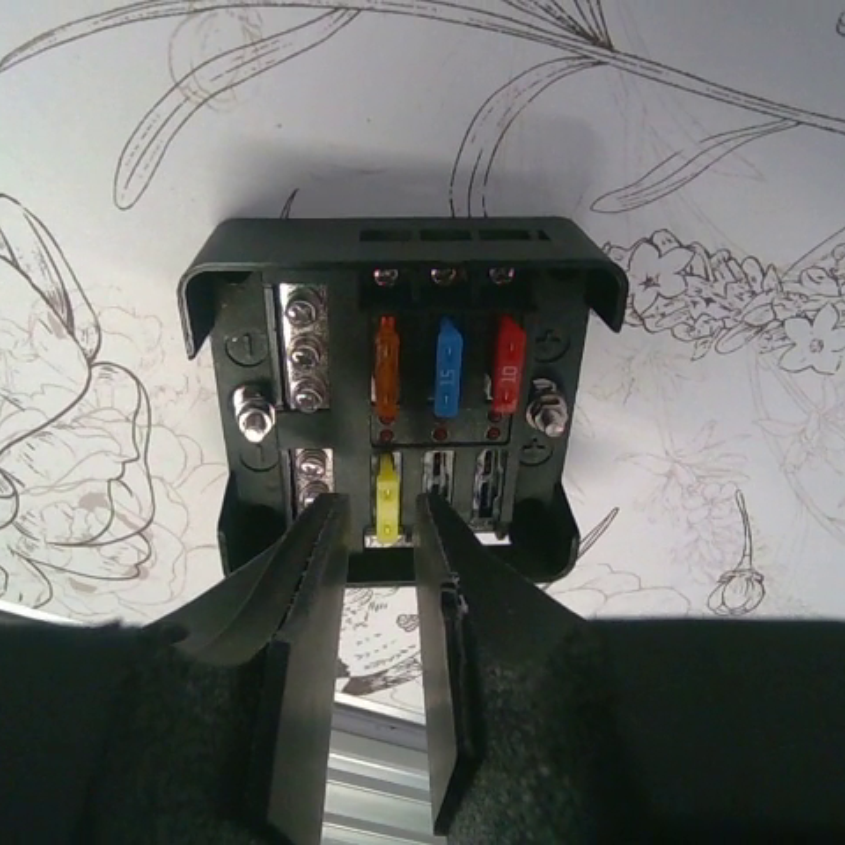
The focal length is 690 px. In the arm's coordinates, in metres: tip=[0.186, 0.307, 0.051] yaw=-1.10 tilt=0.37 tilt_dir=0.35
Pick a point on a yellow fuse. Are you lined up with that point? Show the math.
Yellow fuse: pixel (388, 484)
Spot straight below the gripper: (364, 465)
Error right in the picture ≈ 0.006 m
Error up in the picture ≈ -0.004 m
Picture right, in the arm's axes = (cos(yaw), sin(yaw)) = (cos(-1.10), sin(-1.10)) = (0.454, -0.891)
Picture up, in the arm's axes = (-sin(yaw), cos(yaw)) = (0.891, 0.454)
Move = error right × picture right + error up × picture up = 0.006 × (0.454, -0.891) + (-0.004) × (0.891, 0.454) = (-0.001, -0.007) m
New position = tip + move = (0.186, 0.307) + (-0.001, -0.007) = (0.185, 0.300) m
Length of the move = √((-0.001)² + (-0.007)²) = 0.007 m
Lined up (within 0.02 m)? 0.007 < 0.02, so yes
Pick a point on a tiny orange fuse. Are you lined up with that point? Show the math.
Tiny orange fuse: pixel (388, 342)
Spot straight below the gripper: (364, 465)
Error right in the picture ≈ 0.006 m
Error up in the picture ≈ 0.034 m
Picture right, in the arm's axes = (cos(yaw), sin(yaw)) = (cos(-1.10), sin(-1.10)) = (0.454, -0.891)
Picture up, in the arm's axes = (-sin(yaw), cos(yaw)) = (0.891, 0.454)
Move = error right × picture right + error up × picture up = 0.006 × (0.454, -0.891) + 0.034 × (0.891, 0.454) = (0.033, 0.010) m
New position = tip + move = (0.186, 0.307) + (0.033, 0.010) = (0.219, 0.317) m
Length of the move = √(0.033² + 0.010²) = 0.034 m
Lined up (within 0.02 m)? 0.034 ≥ 0.02, so no
